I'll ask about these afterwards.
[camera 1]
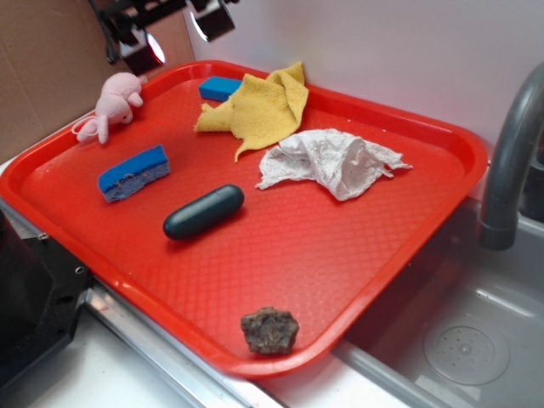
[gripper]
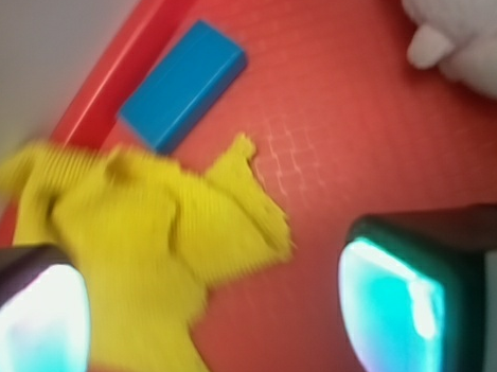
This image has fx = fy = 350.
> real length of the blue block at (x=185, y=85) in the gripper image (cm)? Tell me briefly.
It comes to about 6.3 centimetres.
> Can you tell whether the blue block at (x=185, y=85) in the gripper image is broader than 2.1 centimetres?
Yes
